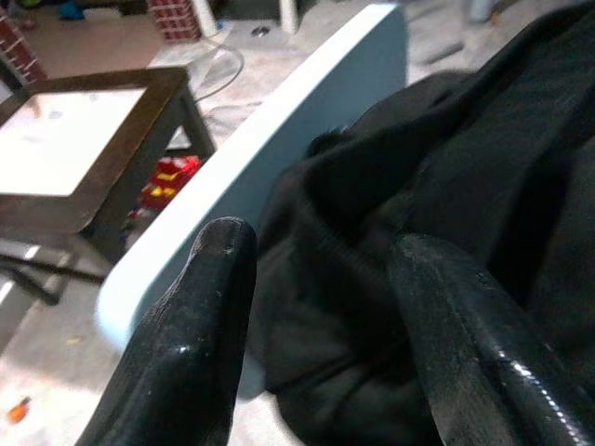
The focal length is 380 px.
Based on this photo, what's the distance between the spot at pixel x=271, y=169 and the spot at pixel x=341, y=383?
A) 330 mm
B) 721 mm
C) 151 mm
C)
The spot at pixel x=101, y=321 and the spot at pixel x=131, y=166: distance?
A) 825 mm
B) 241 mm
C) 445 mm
C)
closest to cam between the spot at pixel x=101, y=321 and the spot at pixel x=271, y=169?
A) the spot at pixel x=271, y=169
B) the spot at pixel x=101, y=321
B)
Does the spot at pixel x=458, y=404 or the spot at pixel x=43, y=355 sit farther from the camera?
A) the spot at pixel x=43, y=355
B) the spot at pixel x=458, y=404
A)
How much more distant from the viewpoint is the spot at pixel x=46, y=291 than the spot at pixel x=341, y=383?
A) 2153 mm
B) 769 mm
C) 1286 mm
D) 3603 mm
B)
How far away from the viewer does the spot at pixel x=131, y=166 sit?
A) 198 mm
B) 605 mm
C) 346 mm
B)
